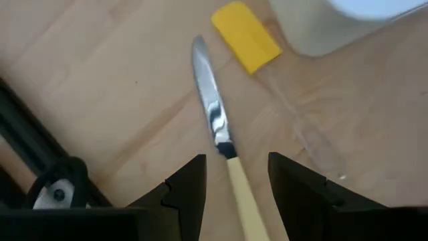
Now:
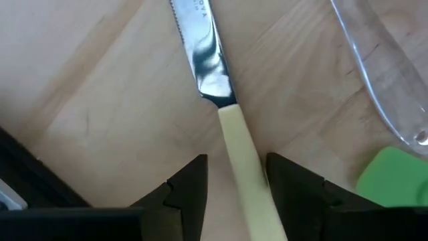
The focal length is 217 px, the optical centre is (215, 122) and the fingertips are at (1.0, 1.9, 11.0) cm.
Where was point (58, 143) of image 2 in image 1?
[120, 182]
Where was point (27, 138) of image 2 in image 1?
[100, 180]
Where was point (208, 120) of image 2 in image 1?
[219, 169]
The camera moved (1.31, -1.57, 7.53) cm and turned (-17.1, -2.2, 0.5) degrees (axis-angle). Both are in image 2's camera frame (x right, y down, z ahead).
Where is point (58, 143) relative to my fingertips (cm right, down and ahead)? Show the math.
Same point in image 1: (120, 182)
Lens distortion: small
With the camera's turn undone = (120, 182) rotated by (17.1, 2.2, -0.5) degrees = (133, 116)
Disparity in x = 133 - 58 = 75 px
Pixels from centre = 133 - 215 = -82 px
Depth = (focal length * move right - pixels from centre * move ahead) / disparity = (217 * 1.31 - (-82) * 7.53) / 75 = (284.27 - (-617.46)) / 75 = 901.73 / 75 = 12.0 cm
Right of the camera = (x - centre x) * depth / focal length = (58 - 215) * 12.0 / 217 = -8.7 cm
Down from the camera = (y - centre y) * depth / focal length = (143 - 122) * 12.0 / 217 = 1.2 cm
Offset = (right, down, depth) - fingertips = (-8.7, 1.2, 12.0) - (1.0, 1.9, 11.0) = (-9.7, -0.7, 1.0) cm
Between the fingers? no
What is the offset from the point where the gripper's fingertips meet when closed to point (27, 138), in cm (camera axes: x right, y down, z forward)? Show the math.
Same point in image 1: (100, 180)
Lens distortion: small
With the camera's turn undone = (100, 180) rotated by (17.1, 2.2, -0.5) degrees = (114, 114)
Disparity in x = 114 - 27 = 87 px
Pixels from centre = 114 - 215 = -101 px
Depth = (focal length * move right - pixels from centre * move ahead) / disparity = (217 * 1.31 - (-101) * 7.53) / 87 = (284.27 - (-760.53)) / 87 = 1044.8 / 87 = 12.0 cm
Right of the camera = (x - centre x) * depth / focal length = (27 - 215) * 12.0 / 217 = -10.4 cm
Down from the camera = (y - centre y) * depth / focal length = (138 - 122) * 12.0 / 217 = 0.9 cm
Offset = (right, down, depth) - fingertips = (-10.4, 0.9, 12.0) - (1.0, 1.9, 11.0) = (-11.4, -1.0, 1.0) cm
Between the fingers? no
